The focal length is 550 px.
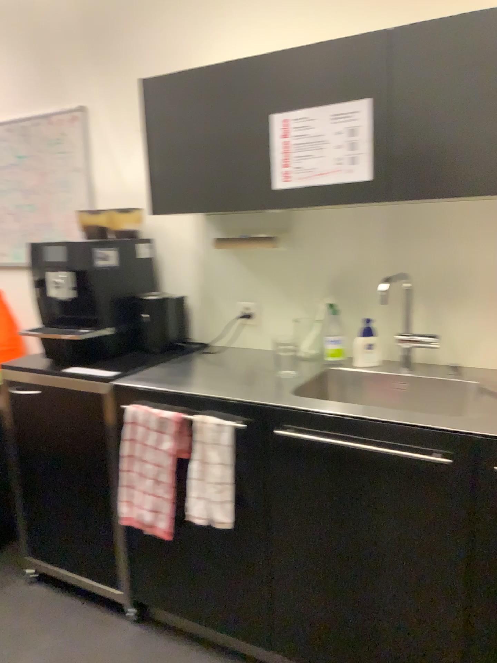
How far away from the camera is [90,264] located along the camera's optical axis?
2.09m

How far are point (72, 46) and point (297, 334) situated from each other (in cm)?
161

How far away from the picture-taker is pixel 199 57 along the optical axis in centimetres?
210

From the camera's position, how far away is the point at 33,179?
265 cm

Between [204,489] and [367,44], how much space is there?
4.34ft

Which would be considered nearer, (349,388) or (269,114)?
(269,114)

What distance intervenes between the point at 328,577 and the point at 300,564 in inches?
3.4

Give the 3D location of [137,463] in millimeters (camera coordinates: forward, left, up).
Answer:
(1785, 354, -448)

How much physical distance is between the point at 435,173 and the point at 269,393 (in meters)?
0.76

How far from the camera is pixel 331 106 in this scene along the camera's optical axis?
1566 mm

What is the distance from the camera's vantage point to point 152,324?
2.15 metres

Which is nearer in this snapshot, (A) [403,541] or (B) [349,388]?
(A) [403,541]

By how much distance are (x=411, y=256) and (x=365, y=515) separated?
0.88 metres

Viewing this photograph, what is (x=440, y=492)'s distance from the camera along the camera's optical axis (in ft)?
4.40

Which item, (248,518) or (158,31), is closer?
(248,518)

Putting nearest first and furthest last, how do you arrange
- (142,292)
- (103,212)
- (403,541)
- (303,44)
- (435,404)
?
(403,541) < (435,404) < (303,44) < (142,292) < (103,212)

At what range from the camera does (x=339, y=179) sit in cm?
158

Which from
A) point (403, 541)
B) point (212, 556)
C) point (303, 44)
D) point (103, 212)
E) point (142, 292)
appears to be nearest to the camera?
point (403, 541)

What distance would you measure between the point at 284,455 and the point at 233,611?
583 mm

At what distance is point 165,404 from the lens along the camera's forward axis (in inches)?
67.5

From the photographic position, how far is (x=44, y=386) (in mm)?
1947

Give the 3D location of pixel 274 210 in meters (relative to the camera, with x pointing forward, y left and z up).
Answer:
(2.04, -0.10, 0.42)

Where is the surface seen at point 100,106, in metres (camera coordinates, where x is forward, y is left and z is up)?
(2.40, 0.63, 0.94)
